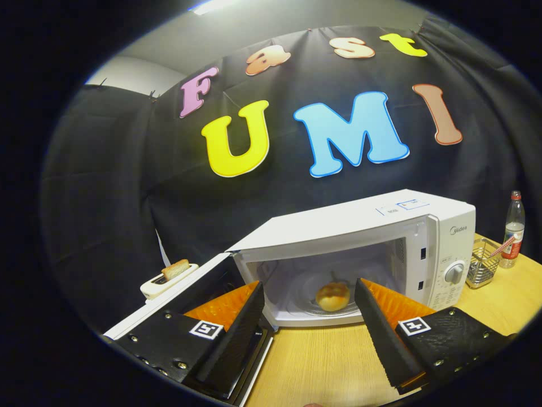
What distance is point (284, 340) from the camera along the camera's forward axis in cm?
28.0

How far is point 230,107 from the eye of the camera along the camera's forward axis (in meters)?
0.701

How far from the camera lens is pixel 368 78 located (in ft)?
1.527

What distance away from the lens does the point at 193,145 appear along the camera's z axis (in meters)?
0.761

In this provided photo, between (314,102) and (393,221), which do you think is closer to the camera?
(393,221)

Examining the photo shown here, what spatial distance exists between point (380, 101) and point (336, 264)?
0.638 m

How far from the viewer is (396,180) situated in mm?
497

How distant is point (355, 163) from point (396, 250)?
389mm

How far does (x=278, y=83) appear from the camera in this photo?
61.3 cm

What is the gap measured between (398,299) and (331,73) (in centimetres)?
79.9

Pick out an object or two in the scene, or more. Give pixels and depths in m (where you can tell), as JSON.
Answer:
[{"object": "white toaster", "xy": [161, 282], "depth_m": 0.387}, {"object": "round golden bun", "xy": [332, 297], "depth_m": 0.291}, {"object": "wire basket", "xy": [482, 263]}, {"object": "control knob", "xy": [454, 273], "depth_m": 0.149}, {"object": "plastic bottle", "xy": [513, 229]}, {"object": "white microwave", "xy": [394, 226], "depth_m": 0.195}]

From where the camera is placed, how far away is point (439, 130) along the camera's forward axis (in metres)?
0.388

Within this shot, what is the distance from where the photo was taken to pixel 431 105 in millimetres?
379

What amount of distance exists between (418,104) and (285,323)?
0.844 meters

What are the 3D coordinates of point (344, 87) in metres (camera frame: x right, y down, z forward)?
(0.235, -0.495, 0.514)

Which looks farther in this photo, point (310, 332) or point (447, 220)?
point (310, 332)

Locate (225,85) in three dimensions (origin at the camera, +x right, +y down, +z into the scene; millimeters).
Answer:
(-261, -653, 706)

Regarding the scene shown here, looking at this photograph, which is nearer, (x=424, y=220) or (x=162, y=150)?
(x=424, y=220)
